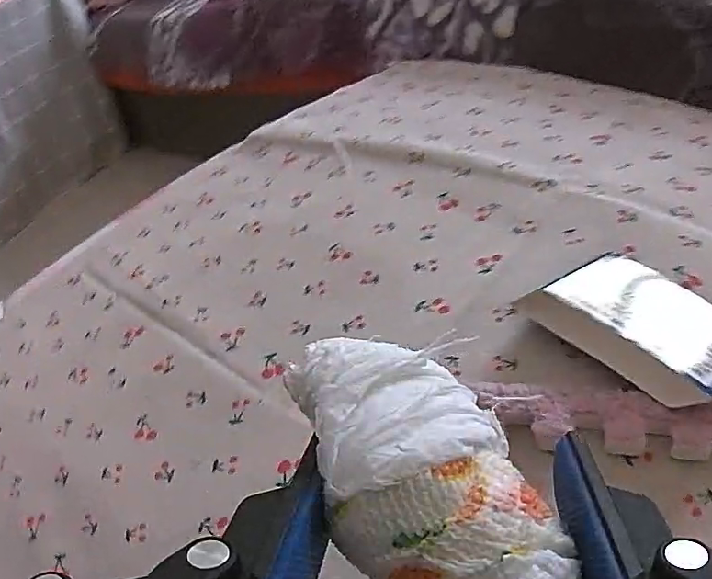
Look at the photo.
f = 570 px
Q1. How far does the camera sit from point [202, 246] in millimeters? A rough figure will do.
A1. 386

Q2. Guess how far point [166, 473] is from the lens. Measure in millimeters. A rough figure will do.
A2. 248

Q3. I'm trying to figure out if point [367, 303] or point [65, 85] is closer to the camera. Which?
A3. point [367, 303]

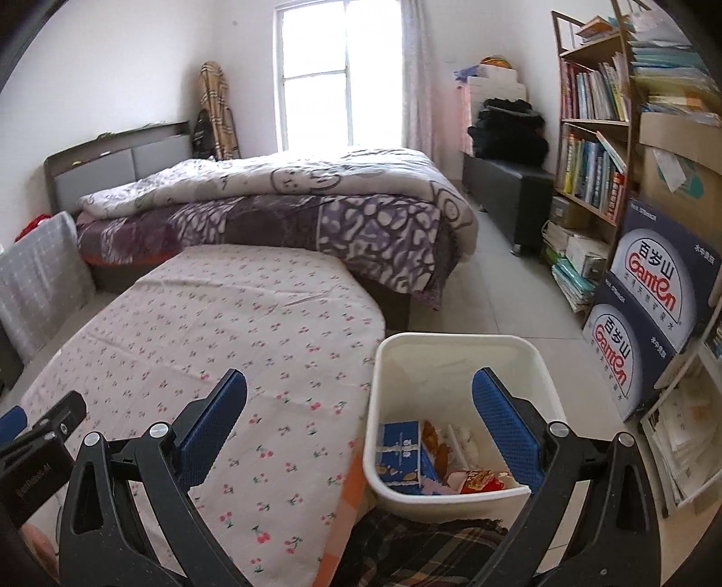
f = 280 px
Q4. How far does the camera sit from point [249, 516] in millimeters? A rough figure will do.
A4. 169

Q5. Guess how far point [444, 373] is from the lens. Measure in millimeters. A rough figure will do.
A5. 387

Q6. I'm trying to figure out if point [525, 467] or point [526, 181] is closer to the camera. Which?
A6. point [525, 467]

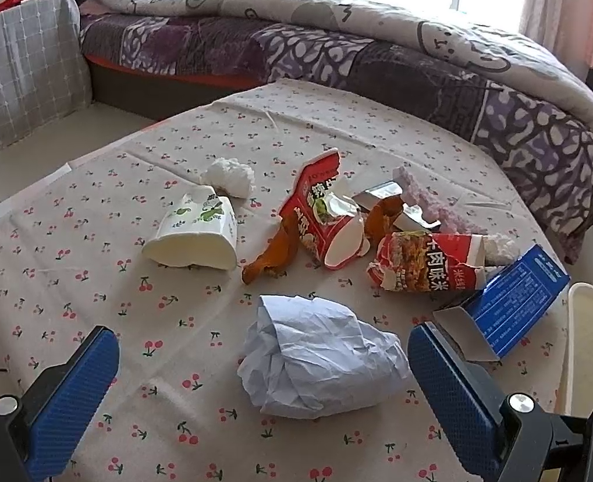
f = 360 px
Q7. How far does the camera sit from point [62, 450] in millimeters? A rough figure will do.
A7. 62

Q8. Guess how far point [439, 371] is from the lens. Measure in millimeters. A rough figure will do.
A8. 89

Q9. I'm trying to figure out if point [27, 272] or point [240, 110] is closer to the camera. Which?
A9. point [27, 272]

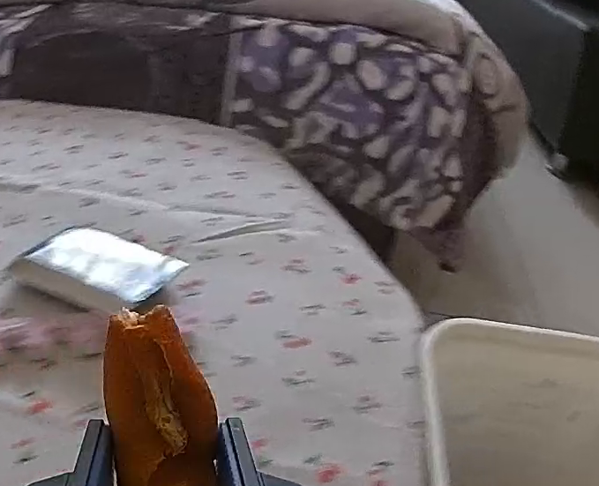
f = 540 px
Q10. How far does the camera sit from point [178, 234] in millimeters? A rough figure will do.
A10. 386

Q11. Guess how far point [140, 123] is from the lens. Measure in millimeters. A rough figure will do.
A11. 527

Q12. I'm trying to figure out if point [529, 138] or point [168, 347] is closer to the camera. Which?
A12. point [168, 347]

